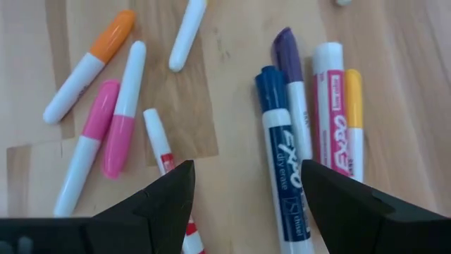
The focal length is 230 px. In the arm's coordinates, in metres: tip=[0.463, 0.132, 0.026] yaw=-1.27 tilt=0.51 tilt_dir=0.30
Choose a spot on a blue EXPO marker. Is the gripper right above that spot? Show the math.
Blue EXPO marker: at (282, 169)
Going straight down, the gripper lands at: (242, 166)
Gap right in the image ≈ 0.022 m
Gap up in the image ≈ -0.001 m
Image right, in the arm's axes = (cos(yaw), sin(yaw)) = (cos(-1.27), sin(-1.27)) = (0.296, -0.955)
Image up, in the arm's axes = (-sin(yaw), cos(yaw)) = (0.955, 0.296)
Move = gap right · image right + gap up · image up = 0.022 · (0.296, -0.955) + (-0.001) · (0.955, 0.296) = (0.006, -0.021) m
Target = tip + move = (0.463, 0.132) + (0.006, -0.021) = (0.469, 0.111) m
Distance to move = √(0.006² + (-0.021)²) = 0.022 m
Lined up (within 0.02 m)? 0.022 ≥ 0.02, so no
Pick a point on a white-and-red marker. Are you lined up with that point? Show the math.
White-and-red marker: at (165, 159)
Going straight down, the gripper lands at: (242, 166)
Gap right in the image ≈ -0.047 m
Gap up in the image ≈ 0.004 m
Image right, in the arm's axes = (cos(yaw), sin(yaw)) = (cos(-1.27), sin(-1.27)) = (0.296, -0.955)
Image up, in the arm's axes = (-sin(yaw), cos(yaw)) = (0.955, 0.296)
Move = gap right · image right + gap up · image up = -0.047 · (0.296, -0.955) + 0.004 · (0.955, 0.296) = (-0.010, 0.046) m
Target = tip + move = (0.463, 0.132) + (-0.010, 0.046) = (0.453, 0.178) m
Distance to move = √((-0.010)² + 0.046²) = 0.047 m
Lined up (within 0.02 m)? 0.047 ≥ 0.02, so no
